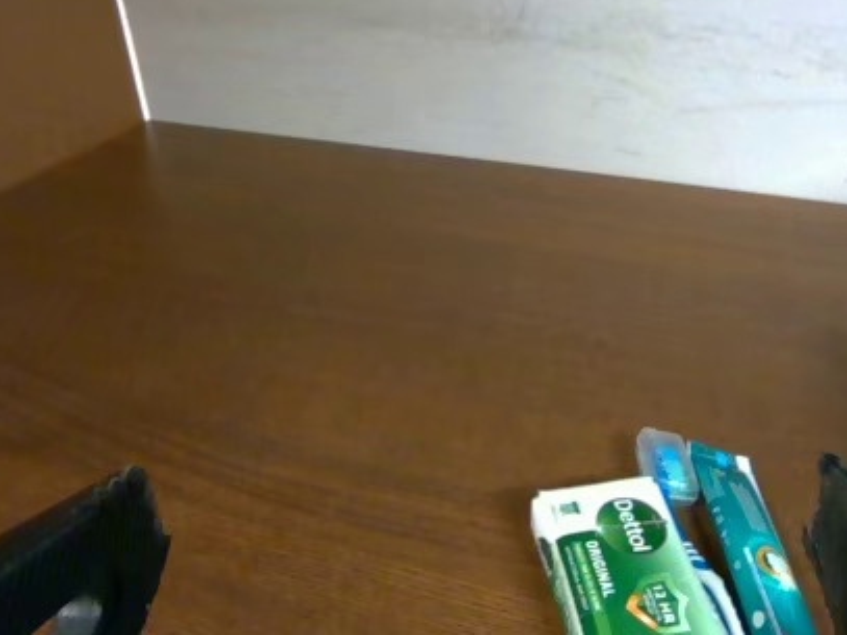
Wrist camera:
If a curtain were drawn across the photo starting from the left edge, would the green Dettol soap box at pixel (627,590) be hidden before the centre is?
A: no
B: yes
A
If the image centre were the origin and the x-axis pointed right, would the teal toothpaste tube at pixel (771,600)'s x value be positive or negative?
A: positive
B: negative
A
Poking the green Dettol soap box at pixel (627,590) so it moves toward the image's vertical centre line: right or left side?
A: right
B: left
A
